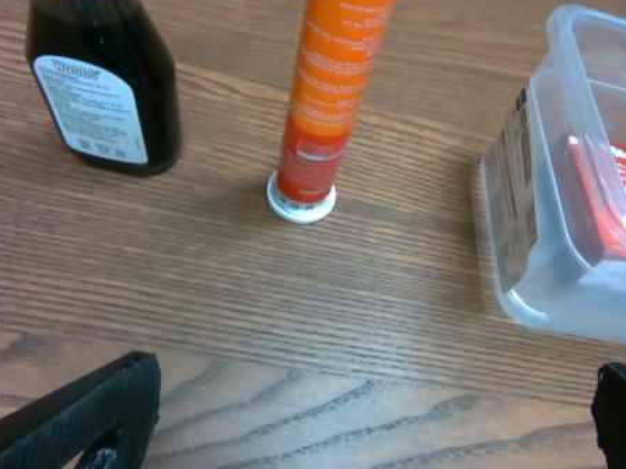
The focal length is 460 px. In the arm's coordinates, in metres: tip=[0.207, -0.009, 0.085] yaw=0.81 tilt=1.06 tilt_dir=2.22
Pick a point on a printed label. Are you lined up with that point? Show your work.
Printed label: pixel (88, 95)
Going straight down, the gripper lands at: (301, 440)
Gap right in the picture ≈ -0.099 m
Gap up in the picture ≈ 0.107 m
Picture right, in the arm's axes = (cos(yaw), sin(yaw)) = (cos(0.81), sin(0.81)) = (0.689, 0.724)
Picture up, in the arm's axes = (-sin(yaw), cos(yaw)) = (-0.724, 0.689)
Move = gap right × picture right + gap up × picture up = -0.099 × (0.689, 0.724) + 0.107 × (-0.724, 0.689) = (-0.146, 0.002) m
Goal = tip + move = (0.207, -0.009) + (-0.146, 0.002) = (0.061, -0.007) m
Length of the move = √((-0.146)² + 0.002²) = 0.146 m
Lined up (within 0.02 m)? 0.146 ≥ 0.02, so no
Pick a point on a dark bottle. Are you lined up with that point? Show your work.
Dark bottle: pixel (98, 56)
Going straight down, the gripper lands at: (301, 440)
Gap right in the picture ≈ -0.092 m
Gap up in the picture ≈ 0.108 m
Picture right, in the arm's axes = (cos(yaw), sin(yaw)) = (cos(0.81), sin(0.81)) = (0.689, 0.724)
Picture up, in the arm's axes = (-sin(yaw), cos(yaw)) = (-0.724, 0.689)
Move = gap right × picture right + gap up × picture up = -0.092 × (0.689, 0.724) + 0.108 × (-0.724, 0.689) = (-0.142, 0.008) m
Goal = tip + move = (0.207, -0.009) + (-0.142, 0.008) = (0.065, -0.001) m
Length of the move = √((-0.142)² + 0.008²) = 0.142 m
Lined up (within 0.02 m)? 0.142 ≥ 0.02, so no
